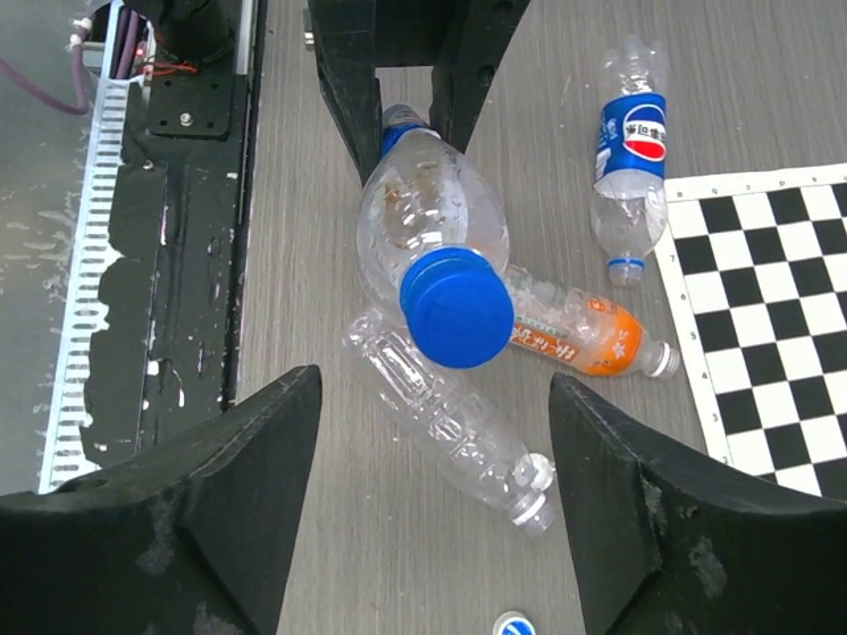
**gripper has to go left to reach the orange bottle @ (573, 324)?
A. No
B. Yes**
A

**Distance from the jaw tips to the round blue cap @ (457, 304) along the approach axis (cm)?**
2.0 cm

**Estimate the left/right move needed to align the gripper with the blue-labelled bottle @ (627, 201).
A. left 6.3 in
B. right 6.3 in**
B

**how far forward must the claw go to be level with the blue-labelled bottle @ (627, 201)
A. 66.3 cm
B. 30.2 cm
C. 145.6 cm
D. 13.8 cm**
B

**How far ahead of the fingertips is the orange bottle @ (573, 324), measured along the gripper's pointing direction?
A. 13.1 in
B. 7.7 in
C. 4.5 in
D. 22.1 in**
B

